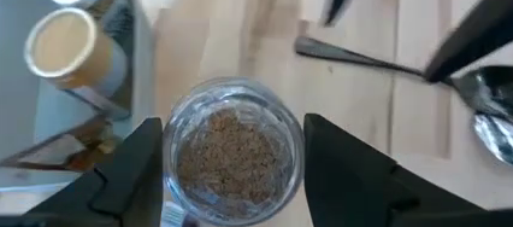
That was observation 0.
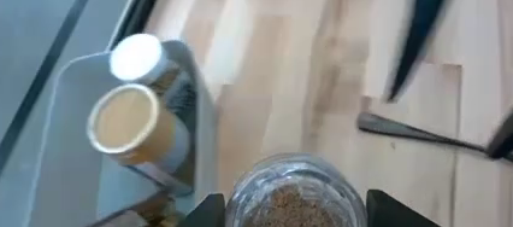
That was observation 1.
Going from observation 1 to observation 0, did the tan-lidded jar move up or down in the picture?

up

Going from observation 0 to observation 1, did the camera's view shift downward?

no

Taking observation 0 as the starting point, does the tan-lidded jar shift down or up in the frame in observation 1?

down

